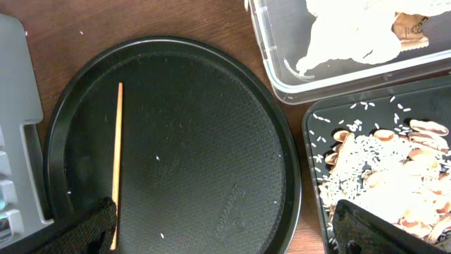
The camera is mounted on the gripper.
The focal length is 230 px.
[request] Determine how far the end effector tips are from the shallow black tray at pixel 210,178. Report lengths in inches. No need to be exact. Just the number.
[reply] 8
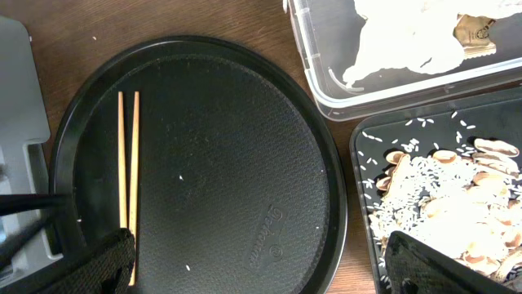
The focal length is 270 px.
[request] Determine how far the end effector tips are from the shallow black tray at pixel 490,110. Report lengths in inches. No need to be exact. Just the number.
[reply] 10
